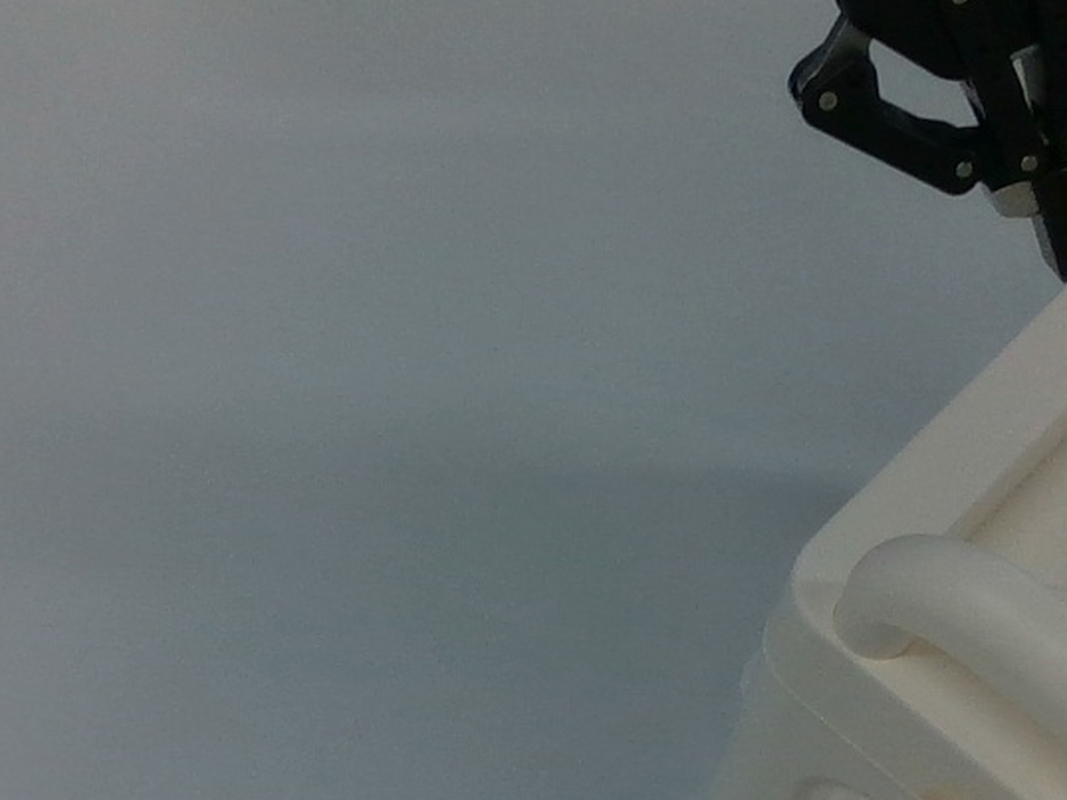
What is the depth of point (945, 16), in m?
0.49
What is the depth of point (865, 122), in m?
0.51
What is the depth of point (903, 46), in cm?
50.3
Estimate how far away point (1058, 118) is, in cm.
51.3
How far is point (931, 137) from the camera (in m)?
0.52
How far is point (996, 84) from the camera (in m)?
0.50
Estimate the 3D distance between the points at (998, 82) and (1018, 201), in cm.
4.3
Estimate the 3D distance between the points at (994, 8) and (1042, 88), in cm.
4.1
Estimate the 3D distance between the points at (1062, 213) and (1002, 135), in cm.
3.3
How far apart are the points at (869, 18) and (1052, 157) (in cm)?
8.0
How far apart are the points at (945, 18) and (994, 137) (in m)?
0.04
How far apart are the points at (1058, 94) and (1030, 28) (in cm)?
2.1
